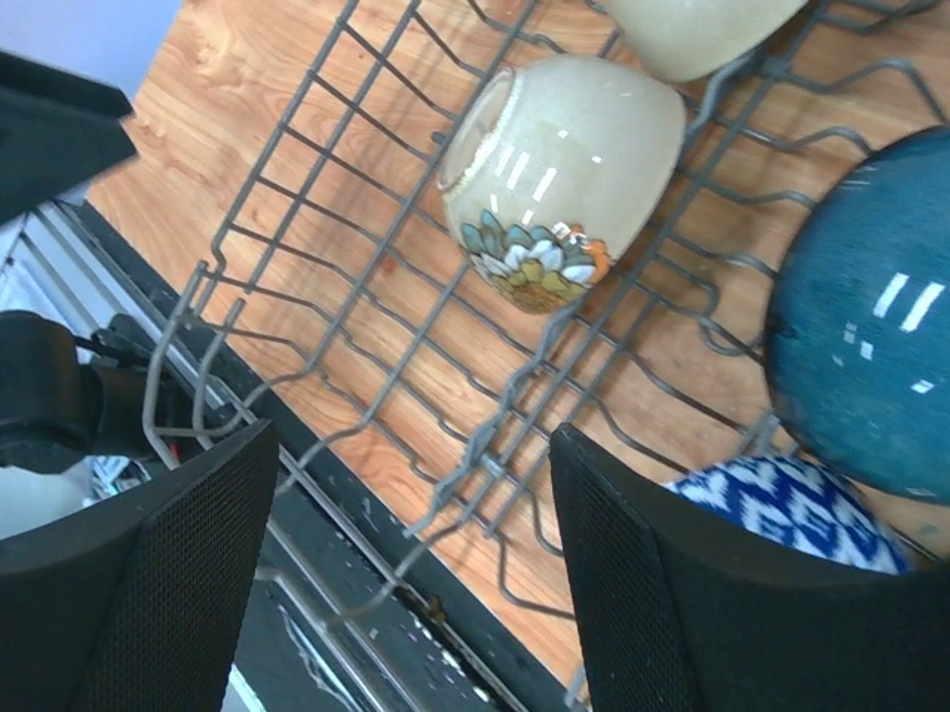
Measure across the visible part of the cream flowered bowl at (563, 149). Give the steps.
Actual size ≈ 9.8 cm
Edges: (482, 274), (625, 67)
Size in pixels = √((625 − 482)² + (274 − 67)²) = 252 px
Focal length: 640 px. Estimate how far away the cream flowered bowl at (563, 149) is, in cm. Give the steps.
Depth = focal length × actual size ÷ size in pixels = 640 × 9.8 ÷ 252 = 24.9 cm
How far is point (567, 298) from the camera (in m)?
0.26
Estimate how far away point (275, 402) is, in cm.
42.8
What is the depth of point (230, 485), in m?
0.12
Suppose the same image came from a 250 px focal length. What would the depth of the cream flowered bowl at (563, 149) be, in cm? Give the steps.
Depth = focal length × actual size ÷ size in pixels = 250 × 9.8 ÷ 252 = 9.7 cm
